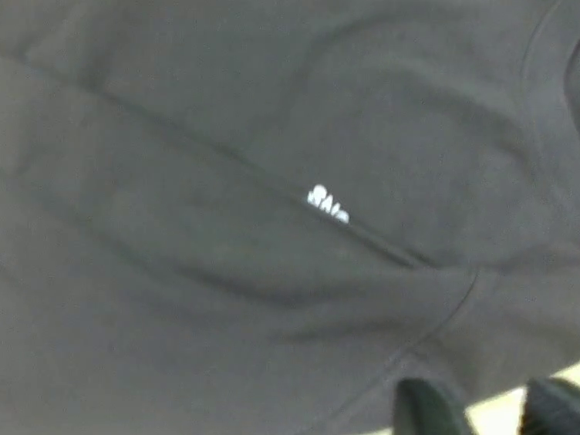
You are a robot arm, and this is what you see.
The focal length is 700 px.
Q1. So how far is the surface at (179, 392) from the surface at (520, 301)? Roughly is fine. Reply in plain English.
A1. The vector from the surface at (179, 392) to the surface at (520, 301) has a length of 167 millimetres.

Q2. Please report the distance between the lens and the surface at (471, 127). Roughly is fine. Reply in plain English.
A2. From where the picture was taken, the surface at (471, 127) is about 367 millimetres away.

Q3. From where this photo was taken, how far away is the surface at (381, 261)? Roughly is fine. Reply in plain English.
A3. The surface at (381, 261) appears at a camera distance of 344 millimetres.

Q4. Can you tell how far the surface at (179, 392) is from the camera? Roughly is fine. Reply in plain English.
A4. The scene depth at the surface at (179, 392) is 316 millimetres.

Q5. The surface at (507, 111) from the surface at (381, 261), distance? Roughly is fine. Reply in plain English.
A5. distance from the surface at (507, 111) to the surface at (381, 261) is roughly 103 millimetres

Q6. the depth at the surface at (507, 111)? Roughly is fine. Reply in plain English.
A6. From the lens, the surface at (507, 111) is about 371 millimetres away.

